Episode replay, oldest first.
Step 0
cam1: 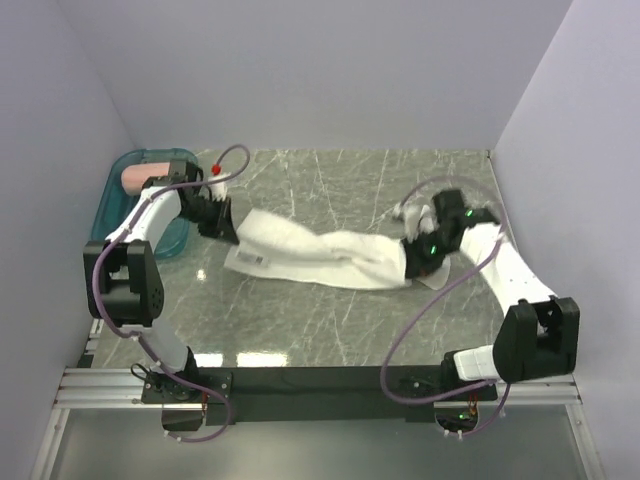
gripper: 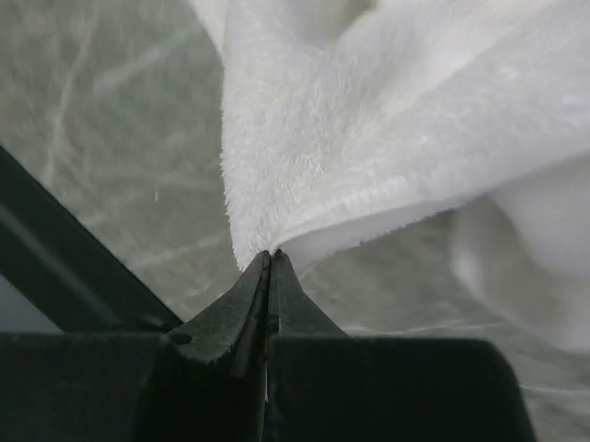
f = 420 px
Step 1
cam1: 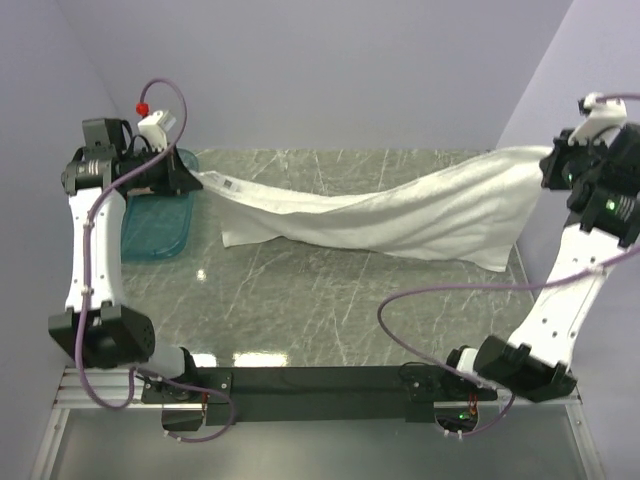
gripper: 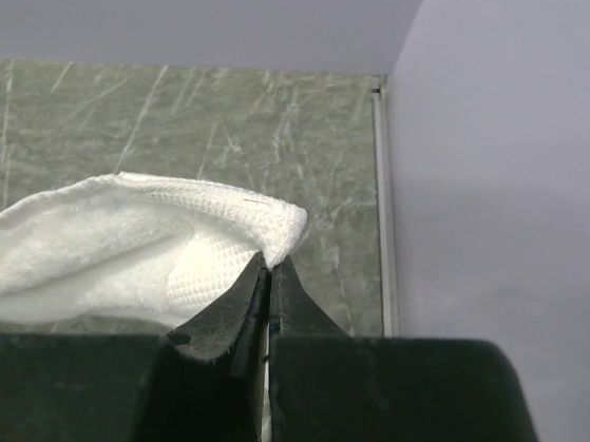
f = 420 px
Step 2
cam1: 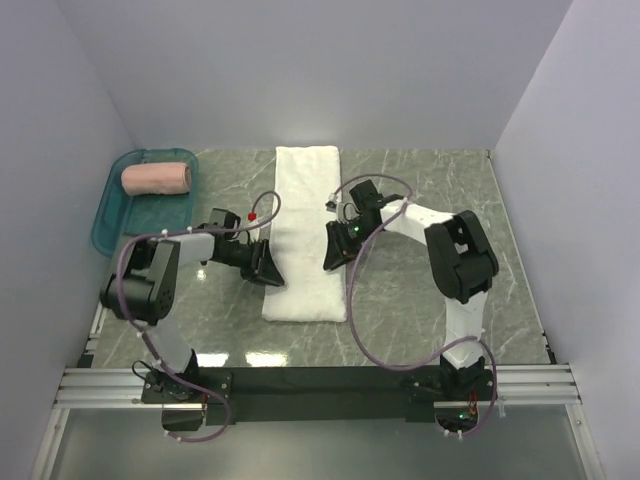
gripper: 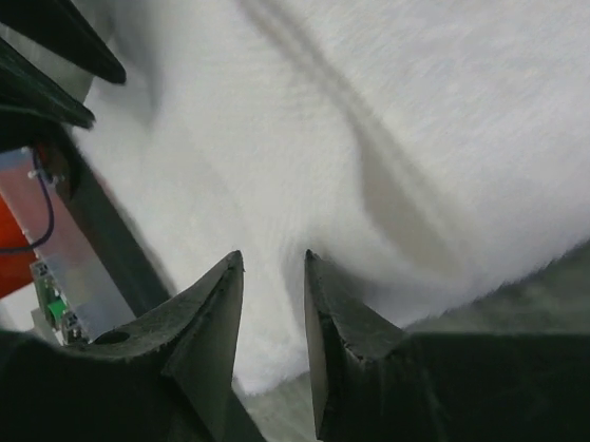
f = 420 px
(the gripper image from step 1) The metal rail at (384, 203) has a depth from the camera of 23.7in.
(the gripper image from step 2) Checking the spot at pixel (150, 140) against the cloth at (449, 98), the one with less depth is the cloth at (449, 98).
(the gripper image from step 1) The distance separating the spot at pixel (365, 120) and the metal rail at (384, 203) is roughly 5.3in.
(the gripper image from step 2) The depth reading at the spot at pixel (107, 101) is 9.8in.
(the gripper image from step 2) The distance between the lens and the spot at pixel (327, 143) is 5.9in.
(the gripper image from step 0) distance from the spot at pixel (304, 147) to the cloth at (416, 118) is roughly 1.9in
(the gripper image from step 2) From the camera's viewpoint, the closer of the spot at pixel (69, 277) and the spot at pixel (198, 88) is the spot at pixel (198, 88).
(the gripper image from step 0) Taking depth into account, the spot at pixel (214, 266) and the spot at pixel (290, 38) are 6.8in apart.
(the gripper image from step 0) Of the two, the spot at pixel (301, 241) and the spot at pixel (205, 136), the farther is the spot at pixel (205, 136).
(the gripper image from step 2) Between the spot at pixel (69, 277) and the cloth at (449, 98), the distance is 27.9in.
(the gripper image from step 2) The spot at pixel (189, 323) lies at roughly 3.3in from the camera.
